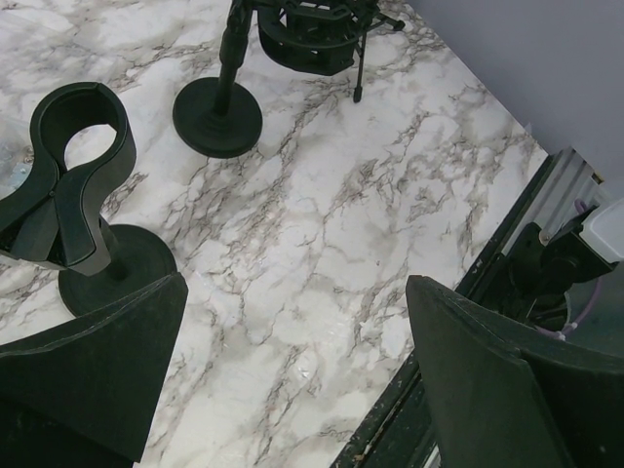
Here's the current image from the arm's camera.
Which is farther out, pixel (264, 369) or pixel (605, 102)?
pixel (605, 102)
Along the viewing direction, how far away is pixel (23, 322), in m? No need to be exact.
0.36
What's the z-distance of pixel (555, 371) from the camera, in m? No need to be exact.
0.06
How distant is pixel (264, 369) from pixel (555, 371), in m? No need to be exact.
0.39
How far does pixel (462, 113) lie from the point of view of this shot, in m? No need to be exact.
0.64
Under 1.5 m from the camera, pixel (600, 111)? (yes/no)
yes
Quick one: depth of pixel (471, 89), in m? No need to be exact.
0.67
